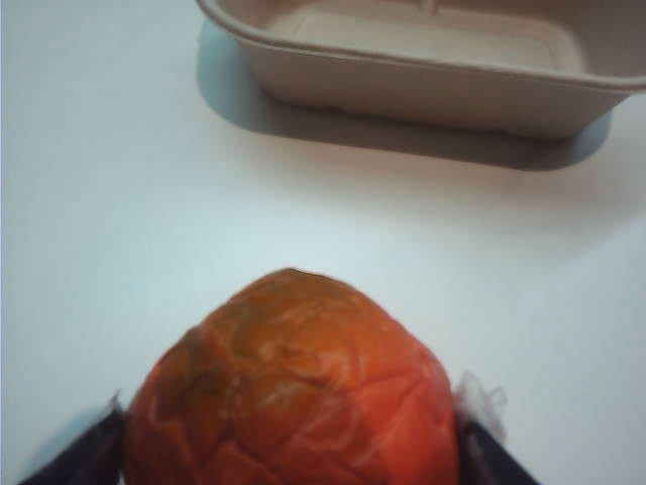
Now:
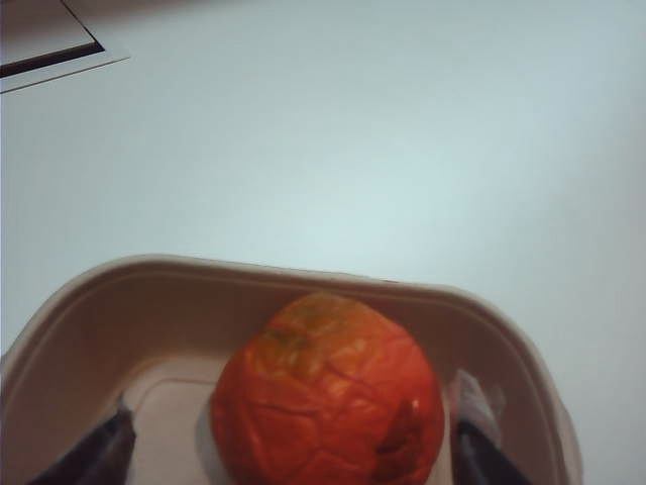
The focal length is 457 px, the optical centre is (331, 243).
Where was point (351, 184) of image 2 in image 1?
out of view
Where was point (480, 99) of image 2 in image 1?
out of view
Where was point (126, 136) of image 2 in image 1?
out of view
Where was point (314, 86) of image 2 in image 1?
out of view
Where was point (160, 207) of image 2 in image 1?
out of view
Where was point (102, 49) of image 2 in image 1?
out of view
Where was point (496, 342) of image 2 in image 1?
out of view
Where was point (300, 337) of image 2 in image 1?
moved
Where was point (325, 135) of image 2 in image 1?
out of view
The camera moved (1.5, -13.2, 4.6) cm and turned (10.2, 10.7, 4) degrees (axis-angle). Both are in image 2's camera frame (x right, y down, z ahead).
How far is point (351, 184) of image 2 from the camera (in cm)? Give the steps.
Same point in image 1: out of view, so can't triangulate
Depth by eye: about 28.4 cm
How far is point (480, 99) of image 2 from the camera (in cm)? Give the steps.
Same point in image 1: out of view, so can't triangulate
Depth by eye: about 35.7 cm
